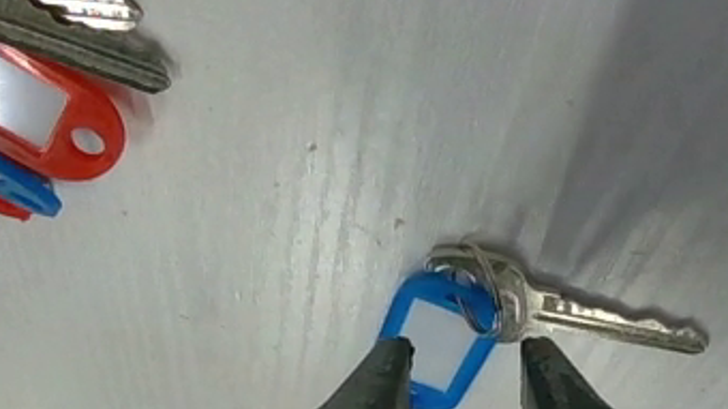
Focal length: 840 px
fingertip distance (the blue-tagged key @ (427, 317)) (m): 0.021
